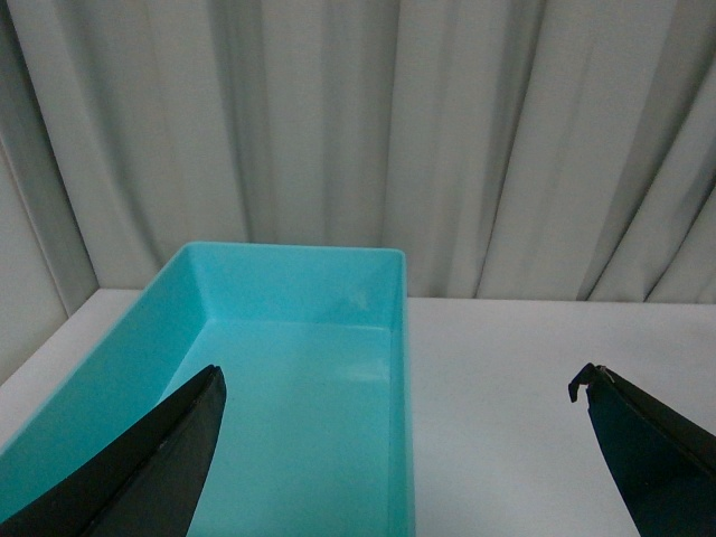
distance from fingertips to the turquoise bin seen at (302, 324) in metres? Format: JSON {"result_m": 0.431}
